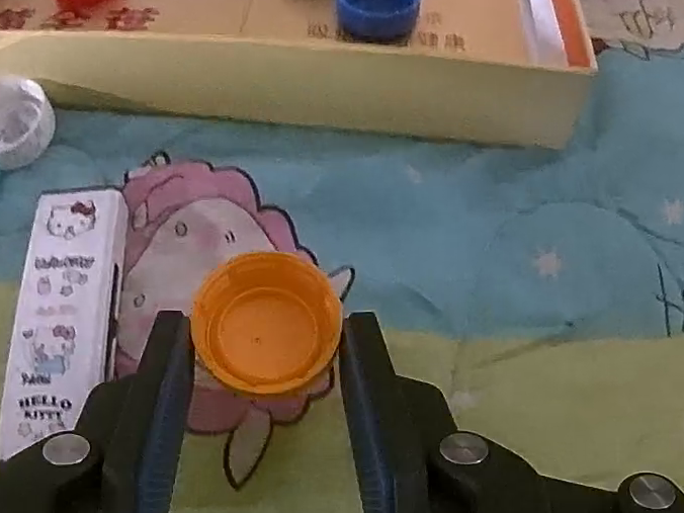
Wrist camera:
Prompt: If a sonar at the camera pinged, whose echo would come back first, the white cap at (8,119) or the orange cap at (268,336)?
Response: The orange cap

Prompt: If the arm swaps the places of the orange cap at (268,336) and the white cap at (8,119), which way does the white cap at (8,119) travel in the image, left or right?
Response: Right

Prompt: If the wrist rolled 180 degrees so the camera is upside down, would the orange cap at (268,336) show up to the left or right of the white cap at (8,119)?
Response: Left

